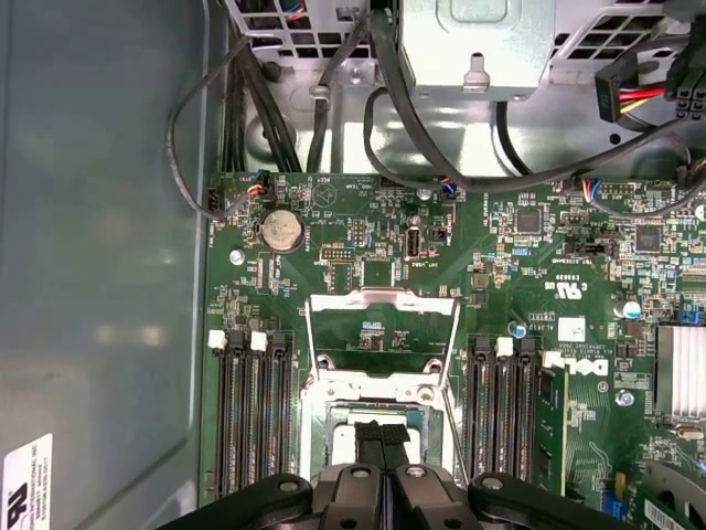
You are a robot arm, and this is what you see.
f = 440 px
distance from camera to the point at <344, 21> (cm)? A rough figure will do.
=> around 20 centimeters
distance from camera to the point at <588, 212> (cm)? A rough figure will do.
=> around 21 centimeters
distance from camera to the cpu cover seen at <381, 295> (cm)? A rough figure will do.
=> around 22 centimeters
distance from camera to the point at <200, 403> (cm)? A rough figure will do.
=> around 22 centimeters
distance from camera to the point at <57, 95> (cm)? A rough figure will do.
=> around 12 centimeters
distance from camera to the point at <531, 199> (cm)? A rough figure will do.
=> around 22 centimeters
